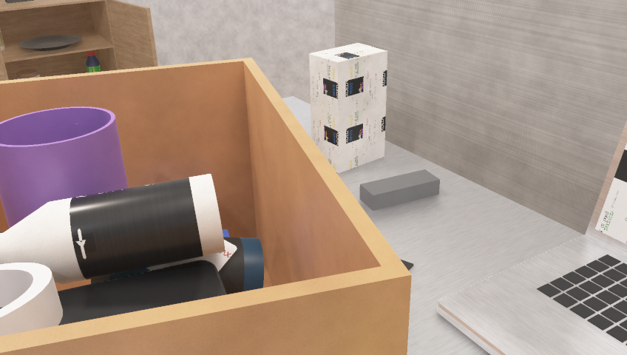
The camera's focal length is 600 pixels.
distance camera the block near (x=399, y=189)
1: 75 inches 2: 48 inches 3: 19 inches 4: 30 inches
4
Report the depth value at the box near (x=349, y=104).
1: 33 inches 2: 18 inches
1
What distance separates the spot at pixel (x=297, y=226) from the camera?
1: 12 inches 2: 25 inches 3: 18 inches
3
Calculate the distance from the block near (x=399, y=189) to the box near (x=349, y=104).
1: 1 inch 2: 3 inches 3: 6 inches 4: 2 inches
3
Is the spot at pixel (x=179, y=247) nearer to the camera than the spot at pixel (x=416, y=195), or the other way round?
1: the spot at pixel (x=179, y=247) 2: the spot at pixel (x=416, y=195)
1
